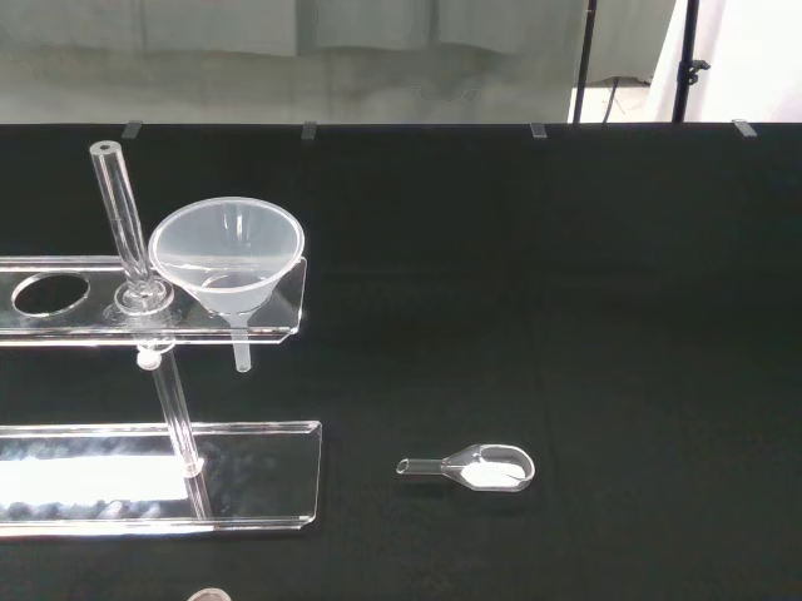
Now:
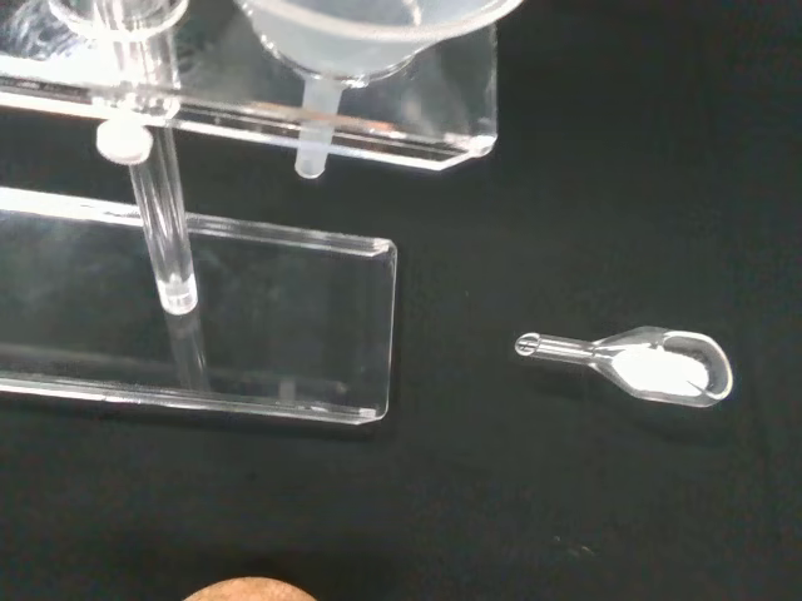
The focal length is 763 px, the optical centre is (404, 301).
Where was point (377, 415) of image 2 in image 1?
[309, 519]
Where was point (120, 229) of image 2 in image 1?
[158, 438]
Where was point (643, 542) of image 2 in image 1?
[483, 575]
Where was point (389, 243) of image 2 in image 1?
[317, 423]
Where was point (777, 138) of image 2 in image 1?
[572, 331]
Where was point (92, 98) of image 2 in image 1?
[134, 337]
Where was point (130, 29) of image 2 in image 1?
[150, 310]
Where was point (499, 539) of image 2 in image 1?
[388, 581]
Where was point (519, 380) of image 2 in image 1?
[401, 490]
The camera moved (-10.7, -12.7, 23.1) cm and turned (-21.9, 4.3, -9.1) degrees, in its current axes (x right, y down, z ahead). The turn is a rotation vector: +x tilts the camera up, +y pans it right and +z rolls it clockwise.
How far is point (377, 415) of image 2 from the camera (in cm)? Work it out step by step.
Match in image 1: (309, 519)
Lens distortion: small
With the camera's turn undone = (309, 519) rotated by (21.9, -4.3, 9.1) degrees = (244, 201)
Disparity in y = 201 − 415 = -214 px
Pixels from centre = 201 − 301 = -100 px
Depth = (focal length × move down − pixels from centre × move ahead) ÷ disparity = (763 × (-12.7) − (-100) × 23.1) ÷ (-214) = (-9690.1 − (-2310)) ÷ (-214) = -7380.1 ÷ (-214) = 34.5 cm
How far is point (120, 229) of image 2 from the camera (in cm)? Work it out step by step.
Match in image 1: (158, 438)
Lens distortion: small
With the camera's turn undone = (158, 438) rotated by (21.9, -4.3, 9.1) degrees = (93, 96)
Disparity in y = 96 − 229 = -133 px
Pixels from centre = 96 − 301 = -205 px
Depth = (focal length × move down − pixels from centre × move ahead) ÷ disparity = (763 × (-12.7) − (-205) × 23.1) ÷ (-133) = (-9690.1 − (-4735.5)) ÷ (-133) = -4954.6 ÷ (-133) = 37.3 cm
